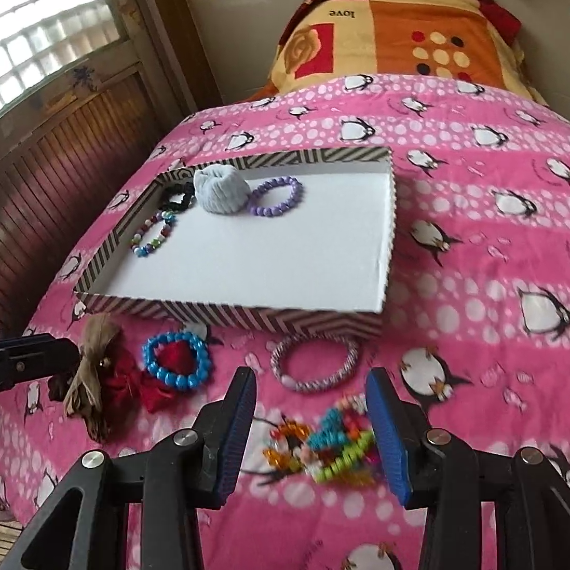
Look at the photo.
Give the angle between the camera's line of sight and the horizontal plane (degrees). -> Approximately 48°.
